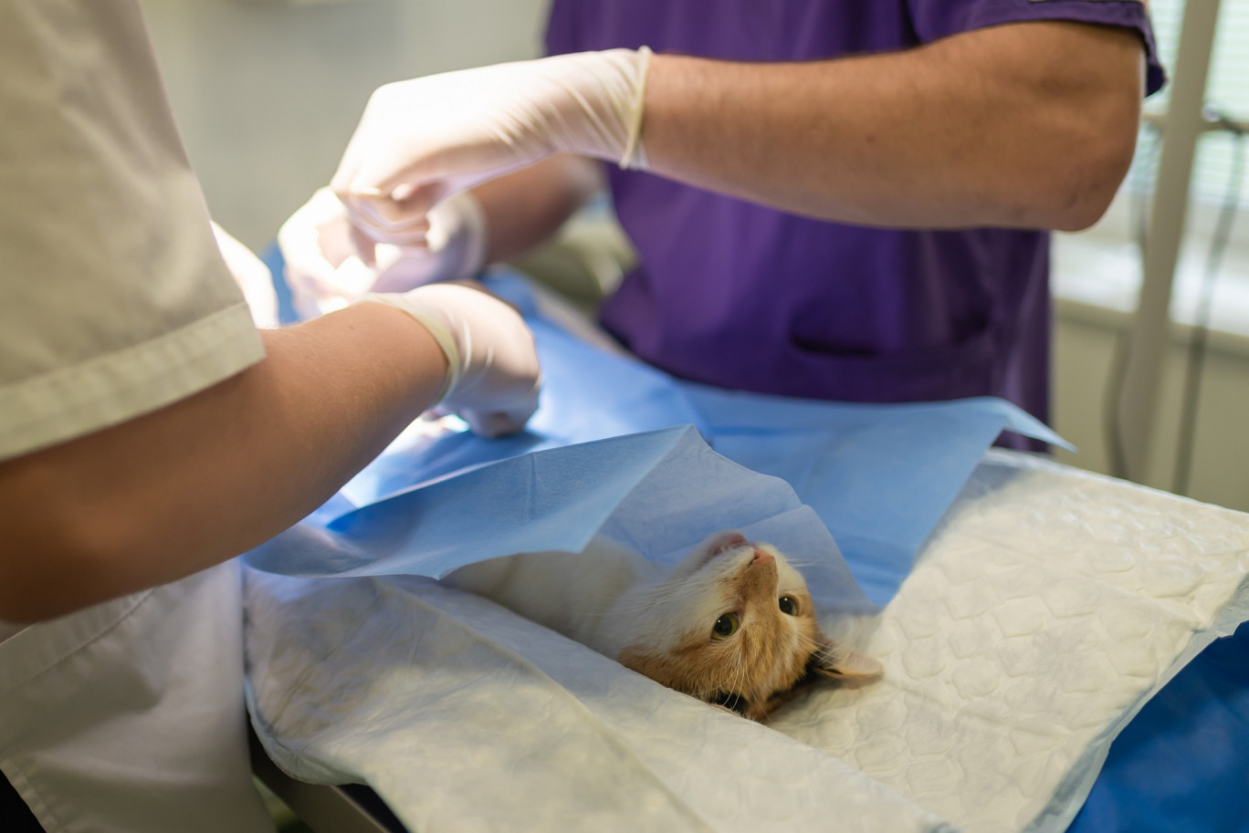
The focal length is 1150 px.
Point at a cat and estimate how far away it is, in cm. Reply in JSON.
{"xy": [682, 617], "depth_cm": 45.8}
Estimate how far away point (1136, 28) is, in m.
0.497
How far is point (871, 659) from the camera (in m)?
0.451
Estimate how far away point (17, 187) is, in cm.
32.6
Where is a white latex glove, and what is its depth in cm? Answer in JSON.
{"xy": [486, 132], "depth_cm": 54.7}
